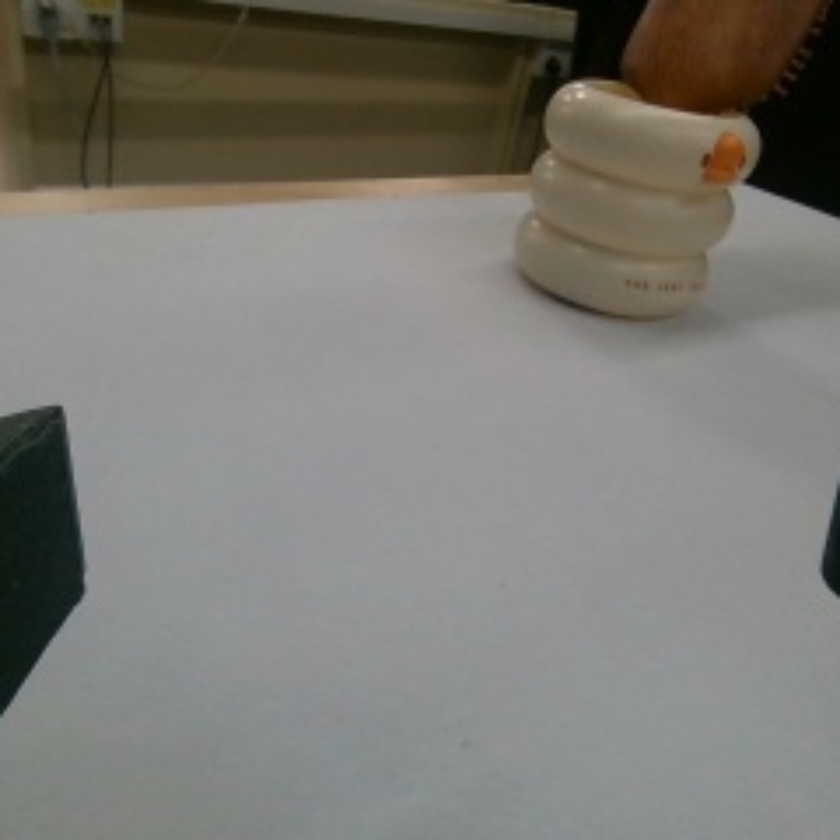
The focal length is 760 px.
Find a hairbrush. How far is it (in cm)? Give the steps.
Position in the image: (715, 50)
Endpoints: (624, 57), (799, 57)
Apparent size = 799 - 624 = 175 px
True size ≈ 8.1 cm
Distance from the camera = focal length · true size / apparent size = 760 · 8.1 / 175 = 35.2 cm
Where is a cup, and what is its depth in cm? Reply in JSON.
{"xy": [635, 197], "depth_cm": 35.3}
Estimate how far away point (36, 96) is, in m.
1.398
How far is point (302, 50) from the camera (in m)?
1.624
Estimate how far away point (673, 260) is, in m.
0.367
